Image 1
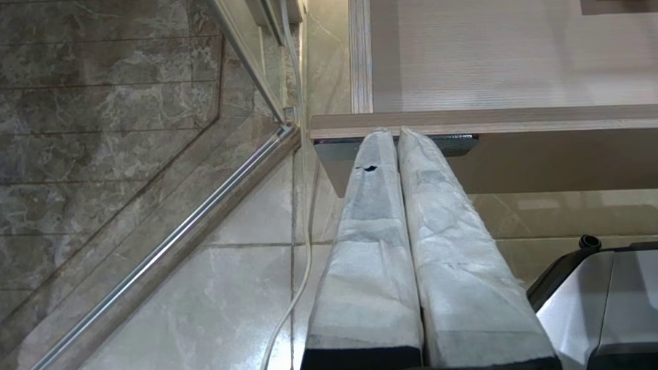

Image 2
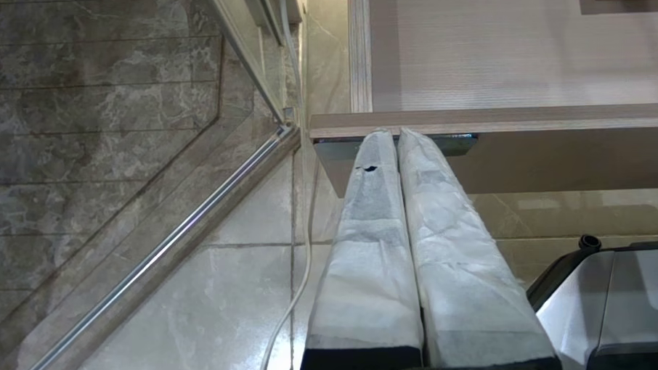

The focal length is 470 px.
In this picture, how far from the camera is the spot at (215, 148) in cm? The spot at (215, 148) sits about 73.1 centimeters away.
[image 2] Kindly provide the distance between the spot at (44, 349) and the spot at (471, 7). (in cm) Close to 71.9 centimeters.
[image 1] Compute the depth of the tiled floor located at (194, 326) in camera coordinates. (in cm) The tiled floor located at (194, 326) sits about 69.4 centimeters away.
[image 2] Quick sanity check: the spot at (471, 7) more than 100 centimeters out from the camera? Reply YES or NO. NO
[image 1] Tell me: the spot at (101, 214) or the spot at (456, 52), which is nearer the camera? The spot at (456, 52) is nearer.
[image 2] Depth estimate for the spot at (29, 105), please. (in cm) It's roughly 76.6 centimeters from the lens.
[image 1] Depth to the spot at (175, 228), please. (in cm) 69.7 centimeters or so.
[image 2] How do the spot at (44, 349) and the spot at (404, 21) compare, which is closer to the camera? The spot at (404, 21) is in front.
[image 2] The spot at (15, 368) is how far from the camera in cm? It's 68.6 centimeters away.
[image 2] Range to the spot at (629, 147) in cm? The camera is 29.2 centimeters from the spot at (629, 147).
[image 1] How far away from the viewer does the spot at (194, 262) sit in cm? Estimated at 71.1 centimeters.
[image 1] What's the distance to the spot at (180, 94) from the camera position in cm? Its depth is about 75.6 centimeters.
